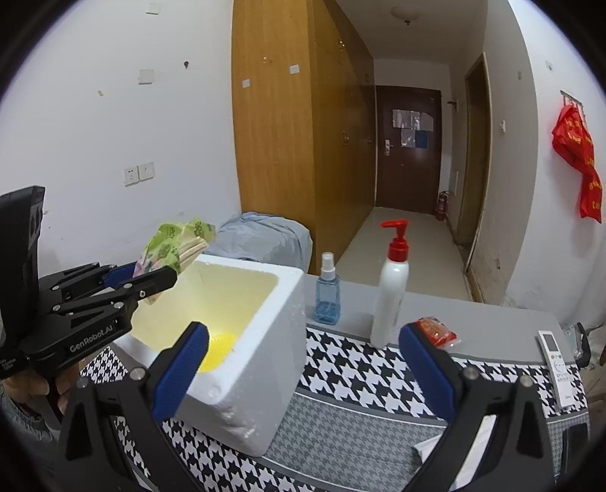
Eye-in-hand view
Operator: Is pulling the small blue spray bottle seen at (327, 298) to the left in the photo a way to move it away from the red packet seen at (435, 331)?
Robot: Yes.
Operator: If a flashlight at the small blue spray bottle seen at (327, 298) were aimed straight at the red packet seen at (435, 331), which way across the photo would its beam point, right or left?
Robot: Right.
